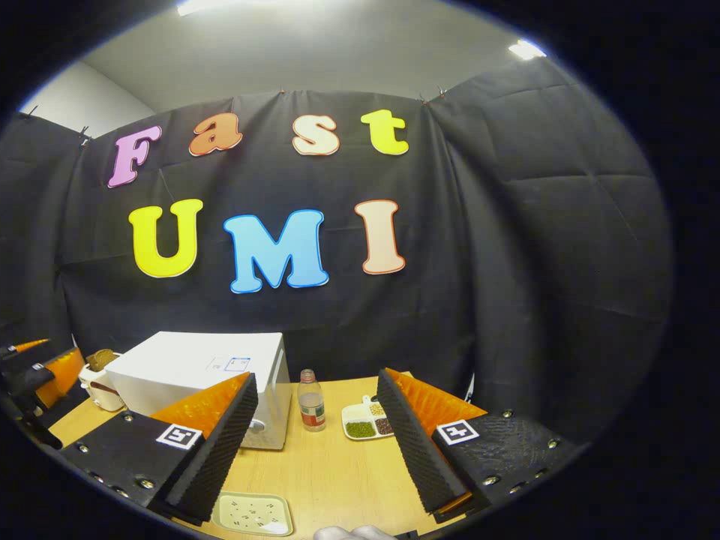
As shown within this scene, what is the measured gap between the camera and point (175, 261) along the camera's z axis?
2.183ft

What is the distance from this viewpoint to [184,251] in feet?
2.21

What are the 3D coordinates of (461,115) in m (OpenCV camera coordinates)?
(0.471, -0.719, 0.744)

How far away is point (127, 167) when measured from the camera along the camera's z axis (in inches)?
21.59

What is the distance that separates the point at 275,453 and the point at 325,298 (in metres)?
0.58

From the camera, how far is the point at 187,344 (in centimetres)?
45.9

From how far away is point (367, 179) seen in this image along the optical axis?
83.7cm

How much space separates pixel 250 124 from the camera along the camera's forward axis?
0.71 metres

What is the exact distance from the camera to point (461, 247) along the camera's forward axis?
87.6cm

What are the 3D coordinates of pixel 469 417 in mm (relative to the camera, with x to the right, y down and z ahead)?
(56, 75, 83)

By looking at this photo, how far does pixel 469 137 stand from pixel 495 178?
0.23 m

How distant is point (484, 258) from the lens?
750mm

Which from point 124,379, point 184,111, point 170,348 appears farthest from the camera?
point 184,111

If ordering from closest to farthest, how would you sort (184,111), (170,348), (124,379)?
(124,379) → (170,348) → (184,111)

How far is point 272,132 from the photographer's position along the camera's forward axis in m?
0.74

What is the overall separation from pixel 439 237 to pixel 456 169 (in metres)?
0.32

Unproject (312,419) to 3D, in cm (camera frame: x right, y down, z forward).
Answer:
(-9.2, 39.6, 45.2)

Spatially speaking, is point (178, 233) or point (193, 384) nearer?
point (193, 384)

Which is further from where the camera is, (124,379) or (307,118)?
(307,118)

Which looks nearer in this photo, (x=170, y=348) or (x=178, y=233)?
(x=170, y=348)

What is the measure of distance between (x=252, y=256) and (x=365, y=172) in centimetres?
53.9

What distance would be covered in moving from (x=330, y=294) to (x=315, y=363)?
11.72 inches

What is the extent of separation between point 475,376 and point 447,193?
2.595ft
